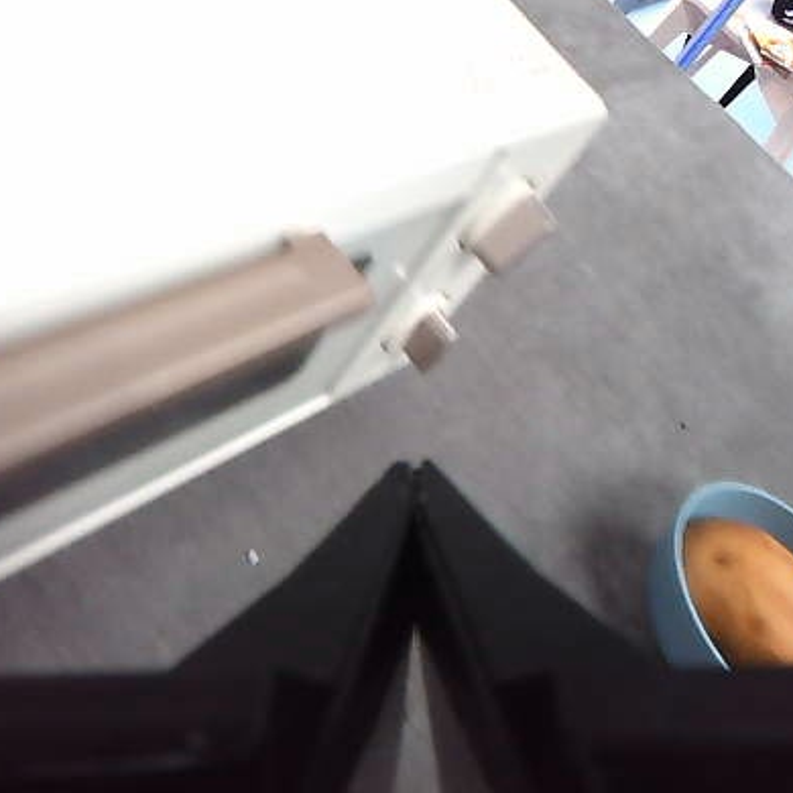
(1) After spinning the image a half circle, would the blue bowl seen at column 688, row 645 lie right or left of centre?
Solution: left
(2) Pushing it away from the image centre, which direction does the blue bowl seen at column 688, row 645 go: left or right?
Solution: right
